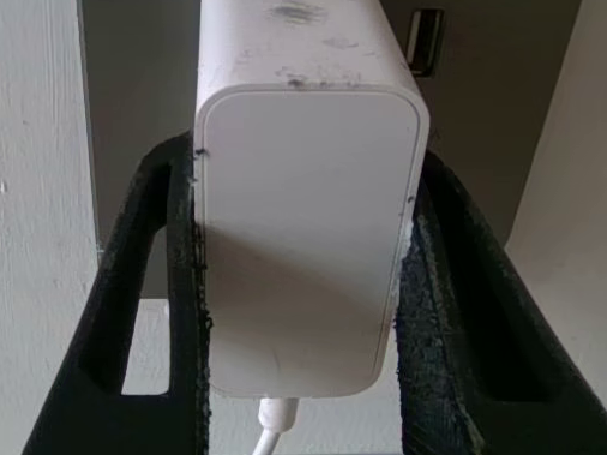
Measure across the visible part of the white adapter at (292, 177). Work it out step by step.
Real size ≈ 3.0 cm
Edges: (194, 177), (419, 177)
Size in pixels = 419 − 194 = 225 px
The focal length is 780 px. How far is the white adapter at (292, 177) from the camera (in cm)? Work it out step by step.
Depth = focal length × real size / size in pixels = 780 × 3.0 / 225 = 10.4 cm
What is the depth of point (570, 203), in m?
0.17
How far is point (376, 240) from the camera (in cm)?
11.0
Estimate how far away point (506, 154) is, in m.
0.16
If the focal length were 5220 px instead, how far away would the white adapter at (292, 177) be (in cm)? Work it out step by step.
Depth = focal length × real size / size in pixels = 5220 × 3.0 / 225 = 69.6 cm
